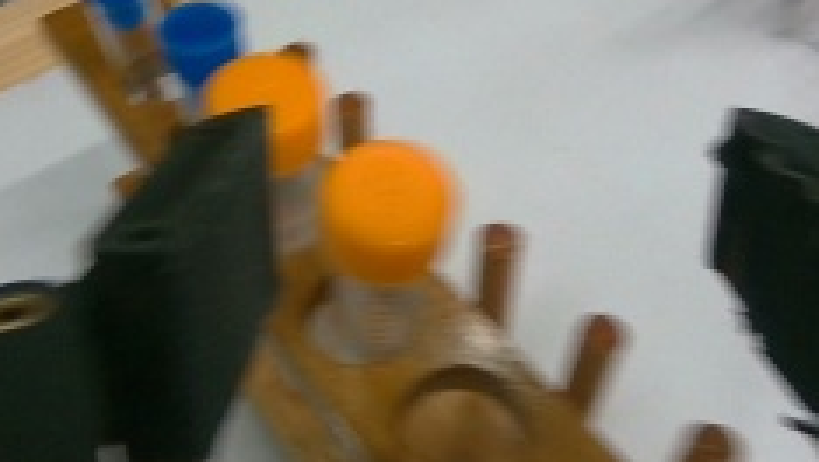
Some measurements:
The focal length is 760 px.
If something were placed exactly halfway between the orange cap @ (386, 183) and the blue cap @ (201, 22), would it appear to the left of the orange cap @ (386, 183)?

yes

Is it true or false that the blue cap @ (201, 22) lies on the side of the orange cap @ (386, 183) opposite the left?

false

